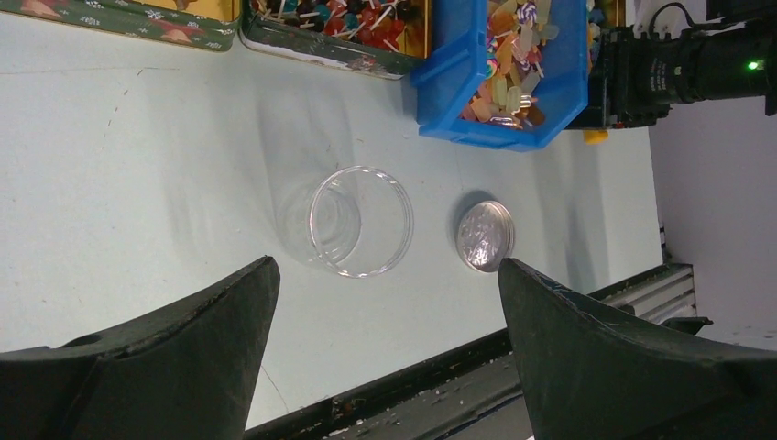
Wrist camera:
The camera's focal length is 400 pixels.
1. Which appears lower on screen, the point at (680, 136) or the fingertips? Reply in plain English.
The fingertips are lower in the picture.
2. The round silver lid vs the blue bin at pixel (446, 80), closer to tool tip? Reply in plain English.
Go with the blue bin.
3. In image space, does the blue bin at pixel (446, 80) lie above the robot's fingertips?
Yes.
